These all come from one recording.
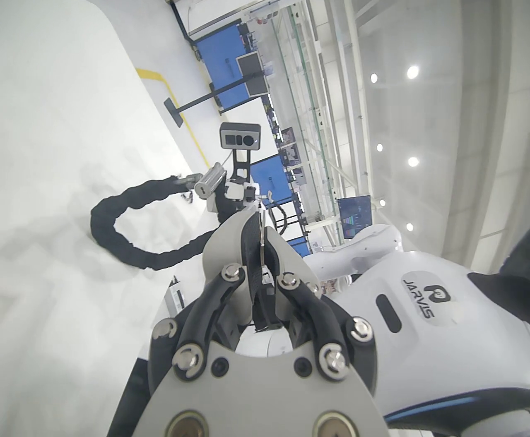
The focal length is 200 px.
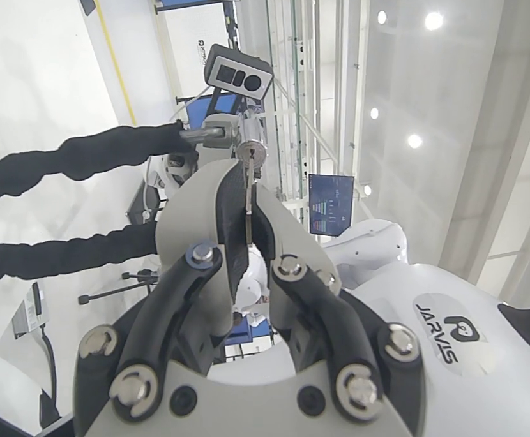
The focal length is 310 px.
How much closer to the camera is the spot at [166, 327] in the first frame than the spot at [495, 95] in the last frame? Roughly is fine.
3487 mm
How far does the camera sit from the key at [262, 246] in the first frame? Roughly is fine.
124 mm
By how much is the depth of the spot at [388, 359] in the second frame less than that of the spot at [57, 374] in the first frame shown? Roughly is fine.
120 mm
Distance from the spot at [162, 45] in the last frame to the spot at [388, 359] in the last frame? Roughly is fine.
4790 mm
